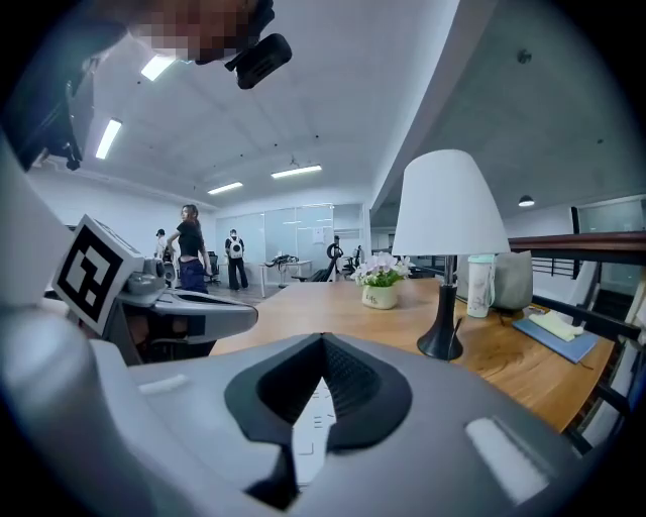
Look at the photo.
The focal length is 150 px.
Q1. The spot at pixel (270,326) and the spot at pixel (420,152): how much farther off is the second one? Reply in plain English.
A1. Depth difference is 2.133 metres.

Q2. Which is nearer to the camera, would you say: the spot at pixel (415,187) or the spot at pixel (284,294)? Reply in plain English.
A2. The spot at pixel (415,187), by the look of it.

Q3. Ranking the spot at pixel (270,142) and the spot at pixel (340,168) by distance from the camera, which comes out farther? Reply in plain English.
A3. The spot at pixel (340,168) is the farther one.

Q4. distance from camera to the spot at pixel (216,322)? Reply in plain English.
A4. 0.111 metres.

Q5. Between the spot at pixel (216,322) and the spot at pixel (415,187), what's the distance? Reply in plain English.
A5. approx 0.303 metres

